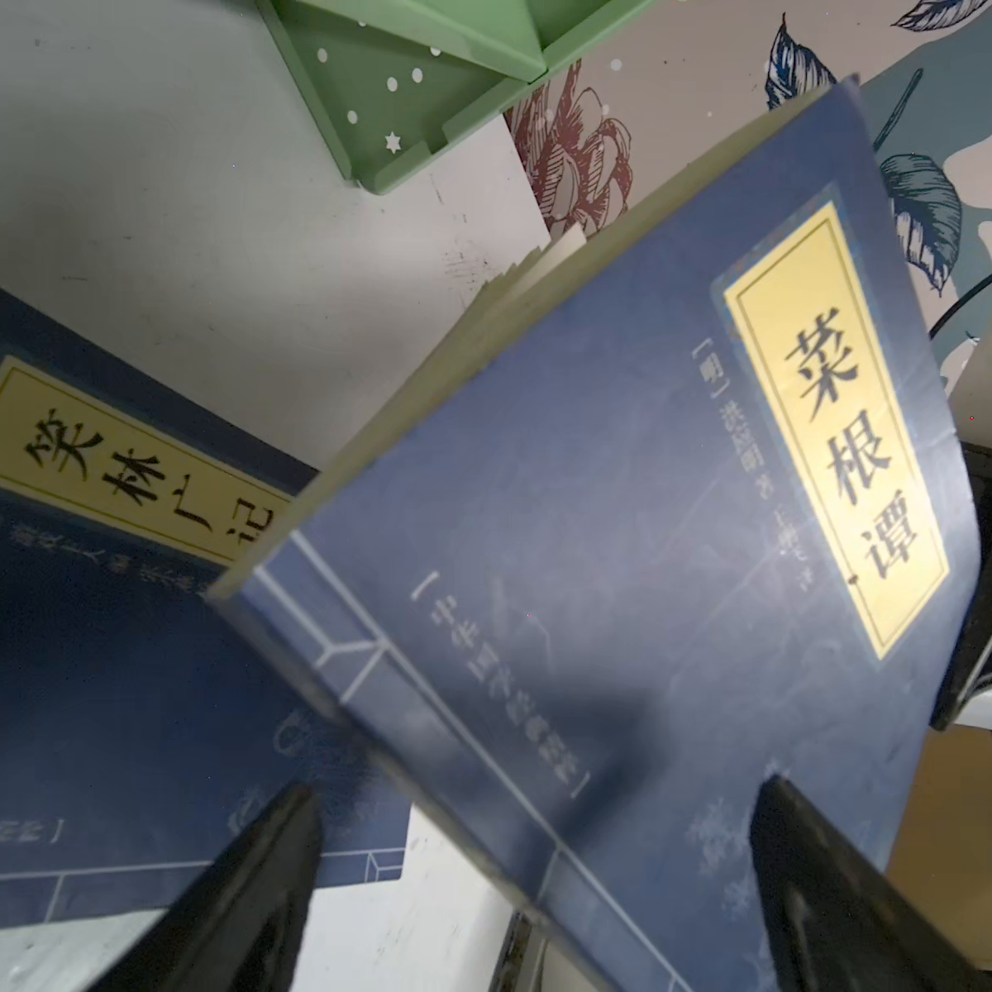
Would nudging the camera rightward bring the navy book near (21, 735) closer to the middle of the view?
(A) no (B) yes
(A)
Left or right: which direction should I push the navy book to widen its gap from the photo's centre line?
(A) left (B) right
(A)
